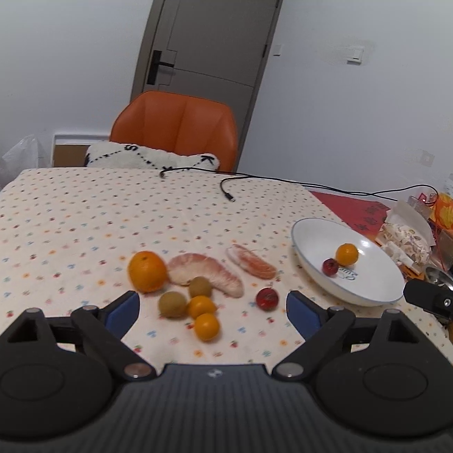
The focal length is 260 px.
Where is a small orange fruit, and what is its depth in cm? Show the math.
Position in the image: (146, 268)
Endpoints: (142, 251), (152, 291)
Size in pixels = sqrt((152 - 142)^2 + (291 - 251)^2) = 41 px
Physical size: about 4.1 cm
Depth = focal length * physical size / size in pixels = 260 * 4.1 / 41 = 26.0 cm
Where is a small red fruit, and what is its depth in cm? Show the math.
Position in the image: (268, 298)
Endpoints: (256, 302), (278, 295)
Size in pixels = sqrt((278 - 256)^2 + (302 - 295)^2) = 23 px
Physical size: about 2.5 cm
Depth = focal length * physical size / size in pixels = 260 * 2.5 / 23 = 28.3 cm
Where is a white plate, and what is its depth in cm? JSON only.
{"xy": [372, 282], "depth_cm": 35.8}
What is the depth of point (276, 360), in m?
0.22
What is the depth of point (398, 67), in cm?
71.4
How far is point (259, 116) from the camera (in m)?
1.69
